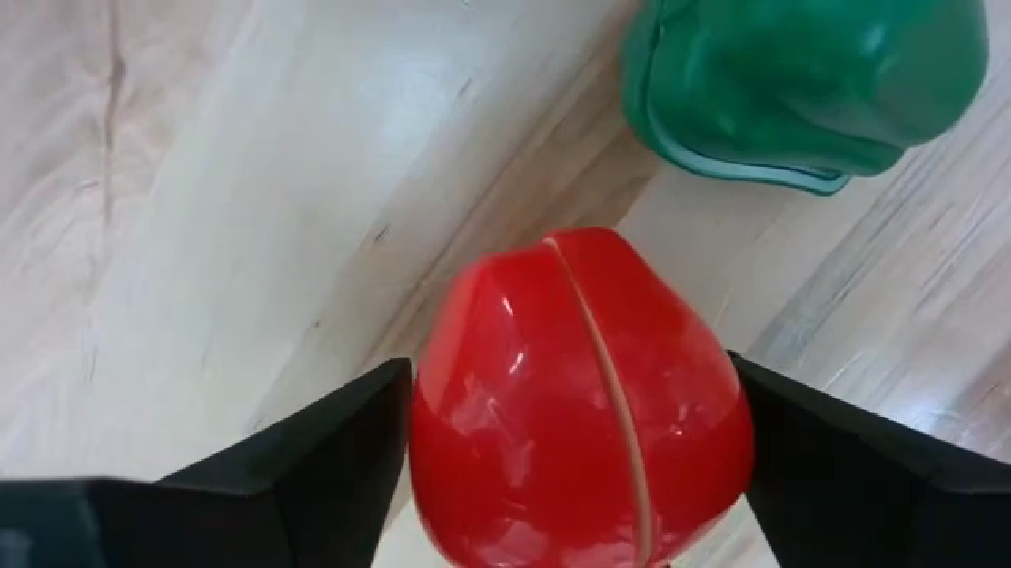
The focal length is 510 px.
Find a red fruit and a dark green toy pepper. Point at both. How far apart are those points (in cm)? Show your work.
Red fruit: at (585, 452), depth ≈ 7.2 cm
Dark green toy pepper: at (787, 92), depth ≈ 7.1 cm
Offset across the image ≈ 5.8 cm
Depth offset = 7.2 - 7.1 = 0.1 cm
Straight-line distance = √(offset across the image² + depth offset²) = √(5.8² + 0.1²) = 5.8 cm
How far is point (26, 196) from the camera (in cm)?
10.9
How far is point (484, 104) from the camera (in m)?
0.106
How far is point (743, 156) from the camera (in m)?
0.084
